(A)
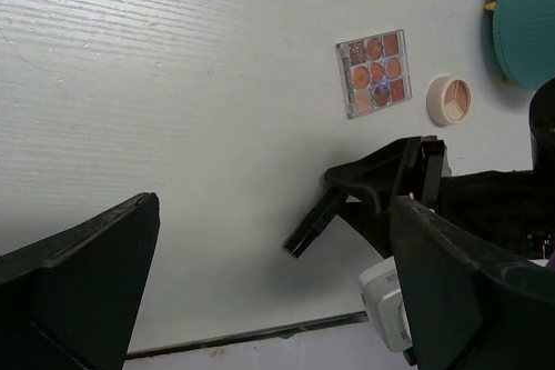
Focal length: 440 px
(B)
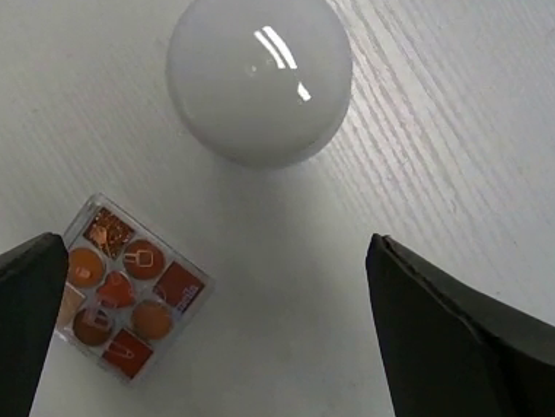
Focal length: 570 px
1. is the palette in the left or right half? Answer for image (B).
left
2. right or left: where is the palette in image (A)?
right
